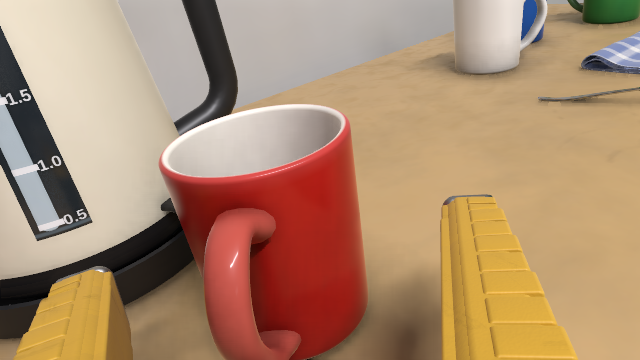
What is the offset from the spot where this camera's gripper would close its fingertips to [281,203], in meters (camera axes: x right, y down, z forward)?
(0.000, -0.024, -0.013)

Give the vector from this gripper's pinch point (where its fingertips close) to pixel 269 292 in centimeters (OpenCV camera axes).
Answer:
(-0.7, 1.2, 0.5)

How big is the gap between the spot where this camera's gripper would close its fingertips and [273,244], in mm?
11

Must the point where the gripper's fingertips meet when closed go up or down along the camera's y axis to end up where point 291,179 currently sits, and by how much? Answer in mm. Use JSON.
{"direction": "up", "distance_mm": 32}

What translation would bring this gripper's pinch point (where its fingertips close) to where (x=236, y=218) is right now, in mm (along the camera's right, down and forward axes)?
(-14, -19, -24)

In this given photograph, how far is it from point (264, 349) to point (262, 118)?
11.4cm

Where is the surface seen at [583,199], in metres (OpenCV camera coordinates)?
(0.163, 0.012, 0.268)

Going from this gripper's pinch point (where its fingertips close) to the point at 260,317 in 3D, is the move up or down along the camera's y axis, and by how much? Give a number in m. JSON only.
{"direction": "down", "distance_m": 0.024}

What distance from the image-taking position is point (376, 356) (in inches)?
7.42

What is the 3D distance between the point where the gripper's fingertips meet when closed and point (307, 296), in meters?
0.019

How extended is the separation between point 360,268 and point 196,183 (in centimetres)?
8.5

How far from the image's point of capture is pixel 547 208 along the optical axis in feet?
0.870

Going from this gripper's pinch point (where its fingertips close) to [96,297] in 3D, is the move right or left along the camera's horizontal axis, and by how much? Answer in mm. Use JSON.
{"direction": "left", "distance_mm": 56}

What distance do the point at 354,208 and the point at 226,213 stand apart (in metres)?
0.058

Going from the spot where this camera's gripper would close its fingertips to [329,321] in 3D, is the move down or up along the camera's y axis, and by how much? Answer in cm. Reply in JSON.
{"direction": "down", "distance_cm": 2.8}

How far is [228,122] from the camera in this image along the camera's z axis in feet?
0.692

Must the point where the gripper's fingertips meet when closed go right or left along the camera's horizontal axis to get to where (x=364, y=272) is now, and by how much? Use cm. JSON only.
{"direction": "right", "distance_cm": 3.4}

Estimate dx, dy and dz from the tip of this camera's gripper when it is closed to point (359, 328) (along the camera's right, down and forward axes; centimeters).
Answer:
(3.2, 3.8, 3.9)

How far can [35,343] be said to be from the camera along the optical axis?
0.109m

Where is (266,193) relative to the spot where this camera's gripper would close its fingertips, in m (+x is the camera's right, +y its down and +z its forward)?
(-0.005, -0.027, -0.016)
